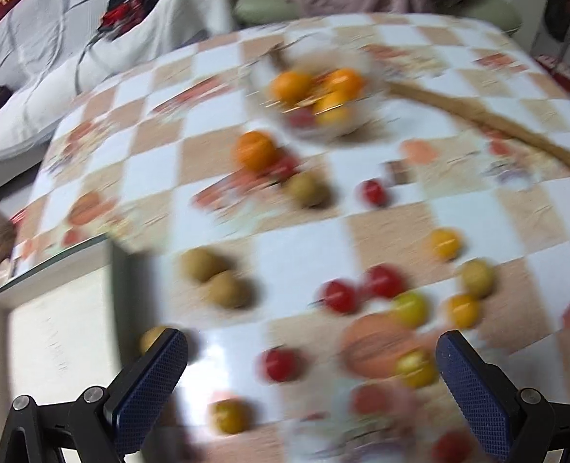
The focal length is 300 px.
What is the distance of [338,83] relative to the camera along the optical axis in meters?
0.243

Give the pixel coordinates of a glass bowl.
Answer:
[322, 101]

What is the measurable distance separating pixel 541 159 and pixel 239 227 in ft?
0.967

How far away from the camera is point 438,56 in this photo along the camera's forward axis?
307 millimetres

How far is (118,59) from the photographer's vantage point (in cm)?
79.2

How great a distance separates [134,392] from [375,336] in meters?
0.139

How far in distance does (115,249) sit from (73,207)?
0.124m

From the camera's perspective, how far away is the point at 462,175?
21.3 centimetres

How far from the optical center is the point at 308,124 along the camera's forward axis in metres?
0.219

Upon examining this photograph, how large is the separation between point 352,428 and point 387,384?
0.033 meters

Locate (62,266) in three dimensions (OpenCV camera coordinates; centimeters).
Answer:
(-19.5, 2.7, 20.6)

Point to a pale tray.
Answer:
[51, 336]

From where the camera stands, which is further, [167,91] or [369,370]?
[167,91]

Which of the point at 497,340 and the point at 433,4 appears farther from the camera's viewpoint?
the point at 433,4

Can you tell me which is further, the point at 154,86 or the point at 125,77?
the point at 125,77

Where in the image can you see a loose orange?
(254, 150)

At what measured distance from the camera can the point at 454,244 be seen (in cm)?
16.9

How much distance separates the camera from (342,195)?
21.9 cm

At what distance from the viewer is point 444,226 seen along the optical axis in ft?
0.635

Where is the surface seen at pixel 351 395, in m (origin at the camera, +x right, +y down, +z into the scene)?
(0.037, 0.095, 0.151)
